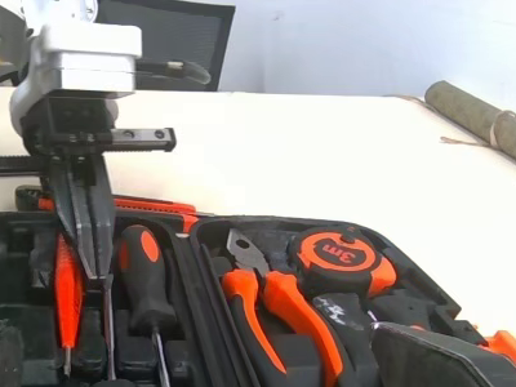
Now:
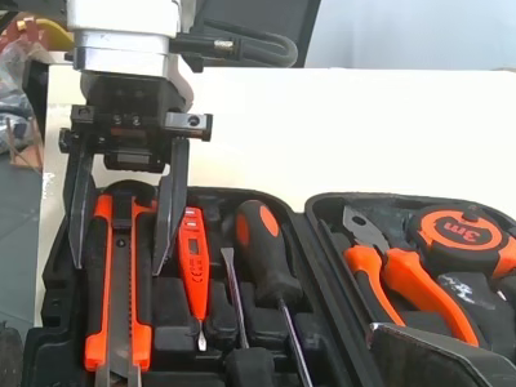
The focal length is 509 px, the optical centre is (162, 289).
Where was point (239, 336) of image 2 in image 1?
[106, 366]
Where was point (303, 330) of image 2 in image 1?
[172, 359]
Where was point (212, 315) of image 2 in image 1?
[80, 346]
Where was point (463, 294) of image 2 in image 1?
[335, 316]
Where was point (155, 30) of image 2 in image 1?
moved
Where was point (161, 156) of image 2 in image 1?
moved
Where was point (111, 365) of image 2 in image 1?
out of view
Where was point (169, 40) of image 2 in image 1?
moved
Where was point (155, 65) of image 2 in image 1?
moved
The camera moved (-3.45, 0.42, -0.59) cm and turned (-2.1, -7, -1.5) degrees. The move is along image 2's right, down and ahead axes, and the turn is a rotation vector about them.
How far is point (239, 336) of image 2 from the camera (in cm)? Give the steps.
Match in image 1: (106, 366)
Lens distortion: small
Corrected for the turn = (106, 366) rotated by (2.1, 7, 1.5) degrees = (167, 346)
Disparity in x = 167 − 239 = -72 px
Pixels from centre = 167 − 162 = 5 px
Depth = (focal length × move right − pixels from centre × move ahead) ÷ disparity = (509 × (-3.45) − 5 × (-0.59)) ÷ (-72) = (-1756.05 − (-2.95)) ÷ (-72) = -1753.1 ÷ (-72) = 24.3 cm
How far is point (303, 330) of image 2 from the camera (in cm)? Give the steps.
Match in image 1: (172, 359)
Lens distortion: small
Corrected for the turn = (172, 359) rotated by (2.1, 7, 1.5) degrees = (233, 342)
Disparity in x = 233 − 303 = -70 px
Pixels from centre = 233 − 162 = 71 px
Depth = (focal length × move right − pixels from centre × move ahead) ÷ disparity = (509 × (-3.45) − 71 × (-0.59)) ÷ (-70) = (-1756.05 − (-41.89)) ÷ (-70) = -1714.16 ÷ (-70) = 24.5 cm
